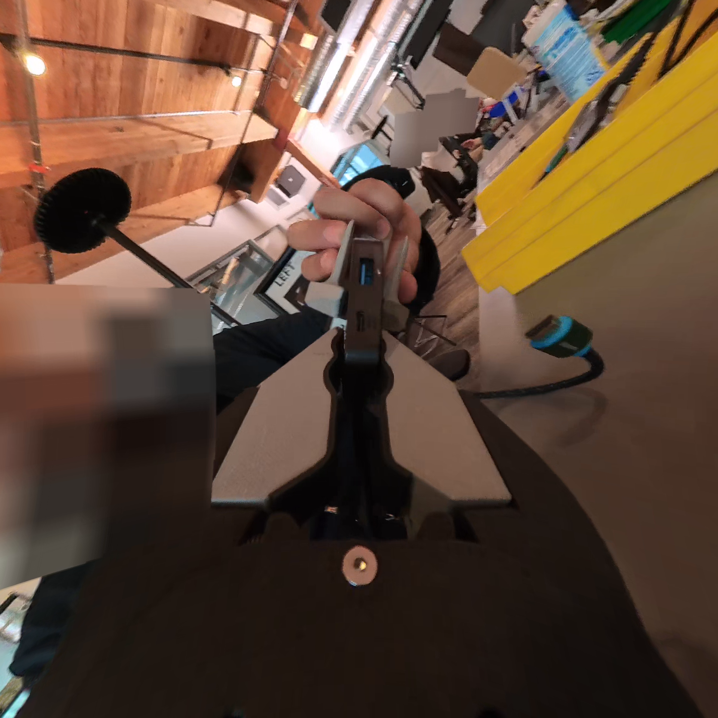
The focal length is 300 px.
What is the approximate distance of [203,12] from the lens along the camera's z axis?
244.7 centimetres

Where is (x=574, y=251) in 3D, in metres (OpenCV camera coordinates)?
(0.251, -0.125, 0.350)

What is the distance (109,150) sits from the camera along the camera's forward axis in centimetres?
262.5

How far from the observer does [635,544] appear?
15.7 centimetres

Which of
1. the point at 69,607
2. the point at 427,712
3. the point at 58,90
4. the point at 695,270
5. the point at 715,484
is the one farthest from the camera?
the point at 58,90

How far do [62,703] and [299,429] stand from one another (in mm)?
54

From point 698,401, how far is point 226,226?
5701mm

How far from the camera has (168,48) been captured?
2.81 metres

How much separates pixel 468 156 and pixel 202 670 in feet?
8.84

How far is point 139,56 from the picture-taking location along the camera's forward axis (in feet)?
8.56

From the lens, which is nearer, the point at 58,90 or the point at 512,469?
the point at 512,469

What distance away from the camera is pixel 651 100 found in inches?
9.87

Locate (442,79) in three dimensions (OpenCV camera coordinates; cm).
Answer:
(123.2, -414.6, 446.2)

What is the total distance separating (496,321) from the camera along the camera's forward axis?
0.41 metres

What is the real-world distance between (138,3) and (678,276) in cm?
398.2

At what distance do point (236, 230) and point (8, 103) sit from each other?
2915 mm

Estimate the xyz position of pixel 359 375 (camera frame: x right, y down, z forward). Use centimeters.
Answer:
(0.0, 0.6, 11.5)

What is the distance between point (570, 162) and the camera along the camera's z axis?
0.965 ft

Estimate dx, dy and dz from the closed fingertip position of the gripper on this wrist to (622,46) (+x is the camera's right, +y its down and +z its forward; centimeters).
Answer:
(68.4, -79.8, 63.0)

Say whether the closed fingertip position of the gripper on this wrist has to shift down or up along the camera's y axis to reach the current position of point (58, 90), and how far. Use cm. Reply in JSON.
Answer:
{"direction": "up", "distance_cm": 204.9}

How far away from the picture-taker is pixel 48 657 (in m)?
0.27

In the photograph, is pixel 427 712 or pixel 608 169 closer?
pixel 427 712

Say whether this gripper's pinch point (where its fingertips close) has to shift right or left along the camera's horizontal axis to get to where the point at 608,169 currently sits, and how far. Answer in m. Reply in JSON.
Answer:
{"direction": "right", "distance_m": 0.241}

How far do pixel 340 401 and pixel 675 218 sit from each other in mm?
385

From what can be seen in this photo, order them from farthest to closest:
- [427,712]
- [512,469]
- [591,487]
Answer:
[591,487], [512,469], [427,712]

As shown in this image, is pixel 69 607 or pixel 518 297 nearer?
pixel 69 607

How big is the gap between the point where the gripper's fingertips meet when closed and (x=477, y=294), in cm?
255.8
